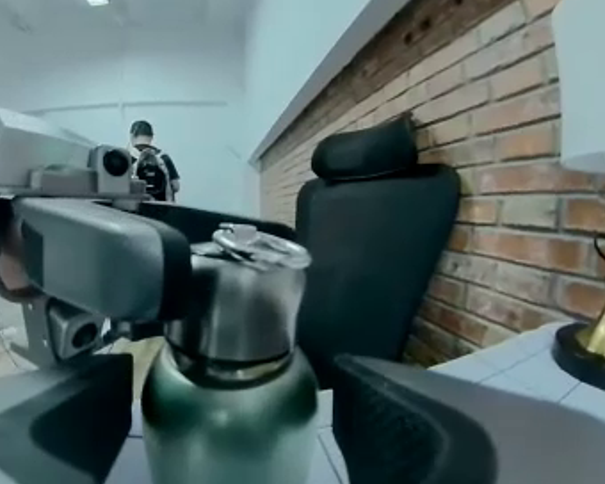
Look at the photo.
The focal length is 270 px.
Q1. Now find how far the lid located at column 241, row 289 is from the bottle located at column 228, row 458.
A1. approximately 5.2 centimetres

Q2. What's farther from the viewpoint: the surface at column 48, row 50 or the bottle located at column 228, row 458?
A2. the surface at column 48, row 50

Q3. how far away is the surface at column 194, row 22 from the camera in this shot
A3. approximately 266.4 centimetres

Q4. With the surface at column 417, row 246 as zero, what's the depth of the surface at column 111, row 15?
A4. approximately 150.1 centimetres

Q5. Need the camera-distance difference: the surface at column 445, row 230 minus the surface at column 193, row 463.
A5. approximately 51.1 centimetres

